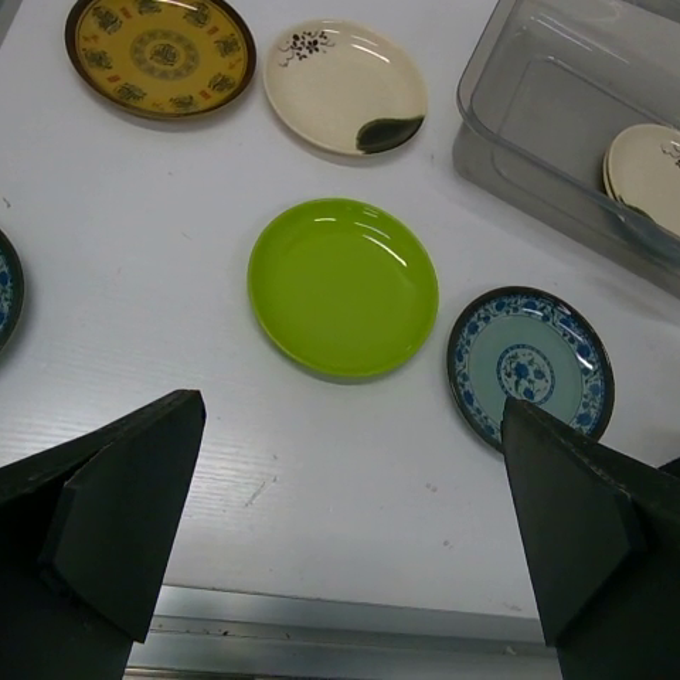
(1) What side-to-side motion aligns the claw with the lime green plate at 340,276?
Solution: I'd say 2.0cm to the left.
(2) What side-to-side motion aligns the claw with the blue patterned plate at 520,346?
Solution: I'd say 13.0cm to the right.
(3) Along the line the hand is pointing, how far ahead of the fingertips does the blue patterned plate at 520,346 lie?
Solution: 21.5cm.
